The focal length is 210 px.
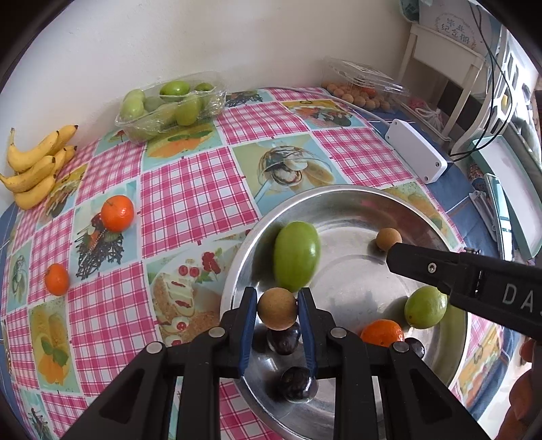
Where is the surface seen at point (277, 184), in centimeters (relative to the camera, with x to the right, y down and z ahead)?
(0.3, -6.1, 22.7)

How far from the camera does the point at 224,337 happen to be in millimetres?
75

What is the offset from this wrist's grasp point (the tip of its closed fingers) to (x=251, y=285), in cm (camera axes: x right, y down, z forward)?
(-1.7, 0.1, 2.5)

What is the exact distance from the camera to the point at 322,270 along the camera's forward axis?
18.1cm

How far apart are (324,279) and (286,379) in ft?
0.300

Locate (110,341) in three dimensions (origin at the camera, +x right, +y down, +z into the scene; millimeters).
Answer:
(-154, 97, 132)

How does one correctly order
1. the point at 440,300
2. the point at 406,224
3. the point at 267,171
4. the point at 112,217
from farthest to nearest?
the point at 267,171 → the point at 406,224 → the point at 112,217 → the point at 440,300

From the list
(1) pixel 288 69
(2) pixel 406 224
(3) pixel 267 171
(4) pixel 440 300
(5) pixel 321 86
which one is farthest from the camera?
(5) pixel 321 86

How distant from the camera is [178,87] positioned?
0.247 metres

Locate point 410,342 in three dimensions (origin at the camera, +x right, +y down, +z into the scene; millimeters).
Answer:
(115, 88, 132)

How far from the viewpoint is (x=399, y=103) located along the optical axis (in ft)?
1.365

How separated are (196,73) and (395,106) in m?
0.478

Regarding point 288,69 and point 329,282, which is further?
point 288,69

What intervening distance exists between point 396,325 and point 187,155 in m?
0.297

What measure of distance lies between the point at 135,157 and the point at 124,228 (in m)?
0.134

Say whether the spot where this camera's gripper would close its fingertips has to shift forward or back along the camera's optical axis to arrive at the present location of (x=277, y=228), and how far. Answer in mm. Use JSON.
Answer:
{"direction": "forward", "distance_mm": 39}

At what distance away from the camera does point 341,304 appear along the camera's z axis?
16.8cm

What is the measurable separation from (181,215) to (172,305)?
0.306 feet

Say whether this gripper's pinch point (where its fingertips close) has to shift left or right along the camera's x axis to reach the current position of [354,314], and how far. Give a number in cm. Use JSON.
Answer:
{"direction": "right", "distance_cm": 7.0}

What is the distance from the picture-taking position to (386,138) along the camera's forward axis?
0.980 ft

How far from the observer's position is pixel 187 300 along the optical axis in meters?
0.161

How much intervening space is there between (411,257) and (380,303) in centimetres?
9.0

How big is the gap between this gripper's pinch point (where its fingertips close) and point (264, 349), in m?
0.050

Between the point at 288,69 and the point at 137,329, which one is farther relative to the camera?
the point at 288,69

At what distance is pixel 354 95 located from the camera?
35.2 cm

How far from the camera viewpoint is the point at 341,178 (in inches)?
9.44
